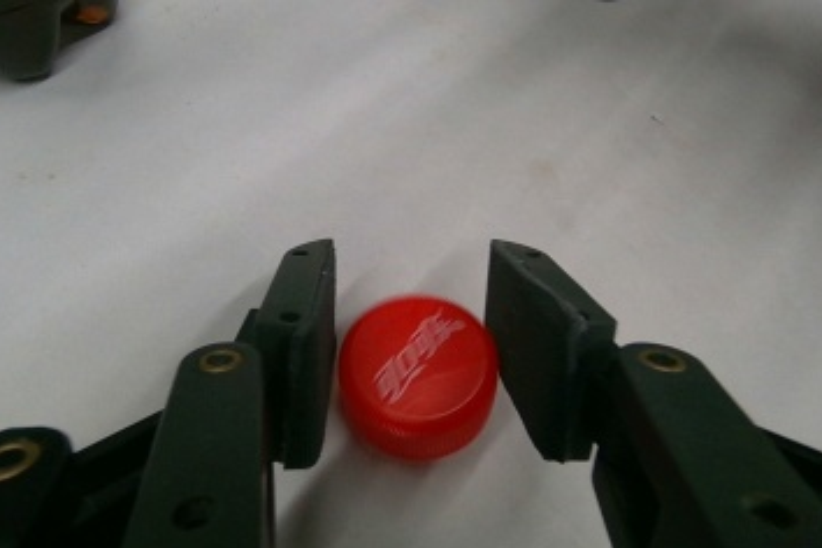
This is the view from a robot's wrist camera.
(1) What's the camera's distance to the red bottle cap? Report lengths in centimeters. Digits only.
Solution: 9.0
(2) need width of the red bottle cap
Report lengths in centimeters. Digits only.
Solution: 2.8
